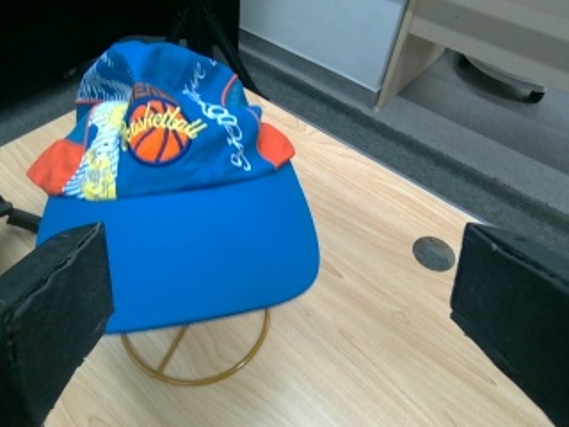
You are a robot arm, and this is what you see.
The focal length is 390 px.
**Guess how far the cap @ 182,205 is from the lens. Measure in inches. Use a full sentence.**
The distance between the lens and the cap @ 182,205 is 7 inches.

**Estimate the true distance between the cap @ 182,205 and the spot at pixel 223,374. Measure in inches. Use a full sentence.**
The estimated distance from the spot at pixel 223,374 to the cap @ 182,205 is 9 inches.

**If you measured from the camera, would the spot at pixel 223,374 or the spot at pixel 429,125 be closer? Use a full sentence.**
For the spot at pixel 223,374 versus the spot at pixel 429,125, closer to the camera is the spot at pixel 223,374.

**nearer the camera? the spot at pixel 13,214 or the spot at pixel 482,169
Use a full sentence.**
Weighing the spot at pixel 13,214 against the spot at pixel 482,169 for camera distance, the nearer is the spot at pixel 13,214.

**Please estimate how far the spot at pixel 498,185 lies from the spot at pixel 70,306. Measure in inches. Use a full sentence.**
The direct distance between the spot at pixel 498,185 and the spot at pixel 70,306 works out to 61 inches.

**In this picture, how far from the camera is the spot at pixel 70,306 (inches)? Use a full sentence.**
The scene depth at the spot at pixel 70,306 is 3 inches.

**Camera-to-spot at pixel 281,29 range (inches)? Use a full sentence.**
The photo places the spot at pixel 281,29 at a depth of 67 inches.

**Determine the distance from the spot at pixel 429,125 to the spot at pixel 13,214. Measure in inches. Use a full sentence.**
The distance of the spot at pixel 429,125 from the spot at pixel 13,214 is about 59 inches.

